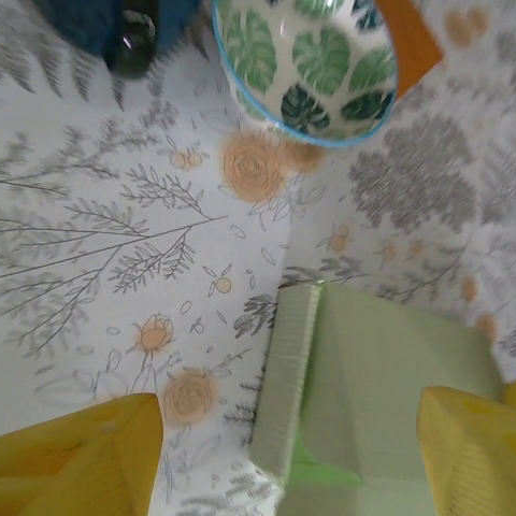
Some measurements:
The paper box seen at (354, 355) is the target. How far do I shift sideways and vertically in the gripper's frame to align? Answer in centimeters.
Shift 3.3 centimeters to the right and 6.2 centimeters down.
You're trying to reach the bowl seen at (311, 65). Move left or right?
Right.
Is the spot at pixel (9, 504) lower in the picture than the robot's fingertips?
Yes.
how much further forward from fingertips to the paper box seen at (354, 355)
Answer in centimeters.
It's 9.6 centimeters.
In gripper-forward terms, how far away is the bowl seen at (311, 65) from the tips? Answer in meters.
About 0.246 meters along the axis.
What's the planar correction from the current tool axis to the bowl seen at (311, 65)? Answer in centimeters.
To line the gripper up with the bowl seen at (311, 65) in its own frame, it should move 1.7 centimeters to the right and 6.6 centimeters up.
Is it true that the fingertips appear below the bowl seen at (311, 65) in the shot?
Yes.
